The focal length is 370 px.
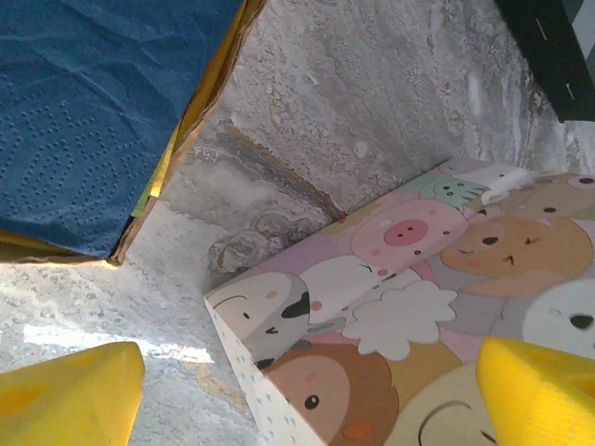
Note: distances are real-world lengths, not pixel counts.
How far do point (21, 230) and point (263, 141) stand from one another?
0.115 meters

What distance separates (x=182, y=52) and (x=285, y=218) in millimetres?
120

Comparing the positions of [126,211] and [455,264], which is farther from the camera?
[455,264]

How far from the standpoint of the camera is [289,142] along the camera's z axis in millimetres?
195

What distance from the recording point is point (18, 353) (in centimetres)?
15.3

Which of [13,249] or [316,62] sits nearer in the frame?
[13,249]

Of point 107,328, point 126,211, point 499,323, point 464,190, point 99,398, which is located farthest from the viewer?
point 464,190

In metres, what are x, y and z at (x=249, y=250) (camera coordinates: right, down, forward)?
(-0.026, 0.015, 0.201)

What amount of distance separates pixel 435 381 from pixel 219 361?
130 mm

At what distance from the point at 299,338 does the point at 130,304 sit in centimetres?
8.3

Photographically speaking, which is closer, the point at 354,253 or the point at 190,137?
the point at 190,137

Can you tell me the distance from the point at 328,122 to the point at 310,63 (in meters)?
0.033

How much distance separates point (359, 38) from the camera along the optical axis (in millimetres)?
200

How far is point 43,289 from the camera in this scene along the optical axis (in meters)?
0.151

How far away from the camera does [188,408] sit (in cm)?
20.9

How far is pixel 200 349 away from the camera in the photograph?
0.202m

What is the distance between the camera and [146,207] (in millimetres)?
110

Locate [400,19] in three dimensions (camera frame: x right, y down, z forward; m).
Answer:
(0.060, -0.119, 0.212)

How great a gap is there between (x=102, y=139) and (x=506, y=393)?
4.55 inches

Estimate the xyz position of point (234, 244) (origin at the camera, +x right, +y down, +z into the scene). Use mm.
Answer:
(-33, 11, 195)

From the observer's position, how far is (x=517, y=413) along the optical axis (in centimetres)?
7.6

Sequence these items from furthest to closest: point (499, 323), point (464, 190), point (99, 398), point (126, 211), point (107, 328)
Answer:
point (464, 190) → point (107, 328) → point (499, 323) → point (126, 211) → point (99, 398)

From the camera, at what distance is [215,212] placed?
0.184m
